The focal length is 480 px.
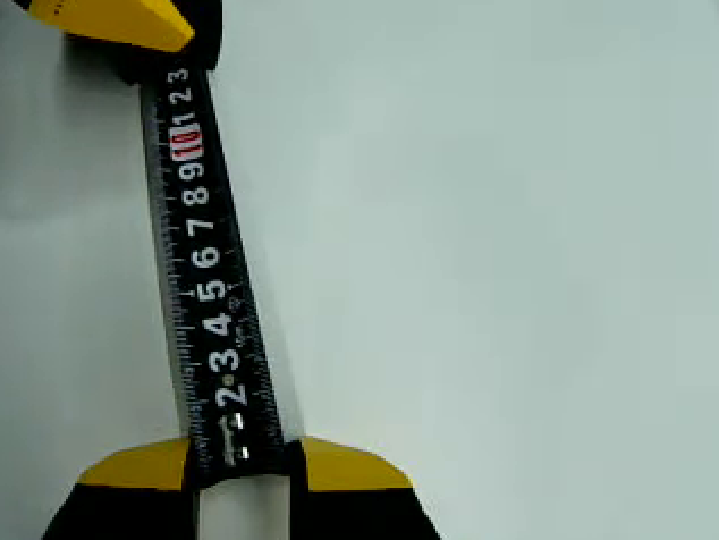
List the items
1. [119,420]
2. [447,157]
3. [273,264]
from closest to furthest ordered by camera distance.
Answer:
1. [119,420]
2. [273,264]
3. [447,157]

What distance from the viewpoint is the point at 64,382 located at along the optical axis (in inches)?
4.91

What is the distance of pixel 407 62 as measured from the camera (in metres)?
0.181

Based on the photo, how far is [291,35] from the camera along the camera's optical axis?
175mm

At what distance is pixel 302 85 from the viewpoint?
0.169 m

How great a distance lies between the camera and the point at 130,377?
5.12 inches

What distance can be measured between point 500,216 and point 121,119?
142 mm

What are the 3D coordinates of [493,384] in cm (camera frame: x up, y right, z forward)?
(-3.8, 4.5, 15.2)

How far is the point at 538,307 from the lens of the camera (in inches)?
6.40

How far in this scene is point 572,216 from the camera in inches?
6.93

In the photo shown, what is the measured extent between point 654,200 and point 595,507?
5.06 inches

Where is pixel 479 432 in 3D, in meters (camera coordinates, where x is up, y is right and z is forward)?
(-0.052, 0.040, 0.147)

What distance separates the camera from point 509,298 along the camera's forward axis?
161mm

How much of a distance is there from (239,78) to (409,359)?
0.117m

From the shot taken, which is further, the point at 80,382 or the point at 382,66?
the point at 382,66

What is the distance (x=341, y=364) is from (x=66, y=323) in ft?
0.283

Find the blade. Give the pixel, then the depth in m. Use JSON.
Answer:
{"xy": [202, 273], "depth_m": 0.118}

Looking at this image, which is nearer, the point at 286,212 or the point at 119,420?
the point at 119,420
